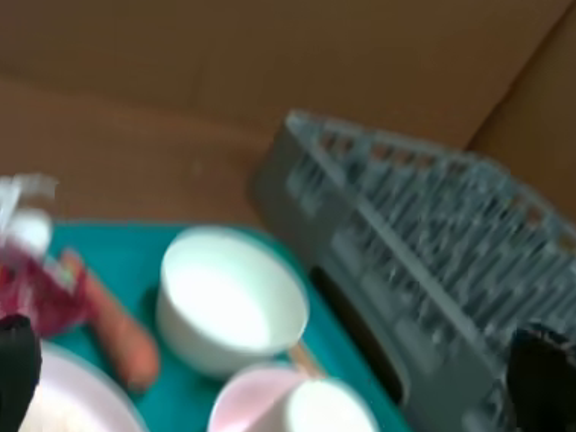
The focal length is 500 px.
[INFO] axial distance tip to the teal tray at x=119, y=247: 10.9 in
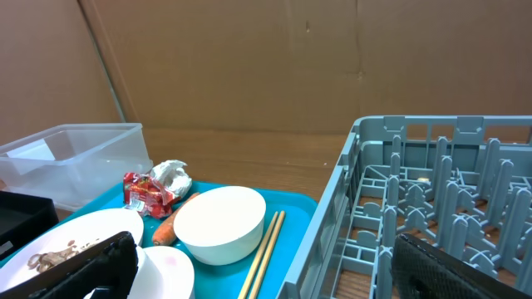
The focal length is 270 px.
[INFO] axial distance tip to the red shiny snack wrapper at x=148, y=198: 12.0 in
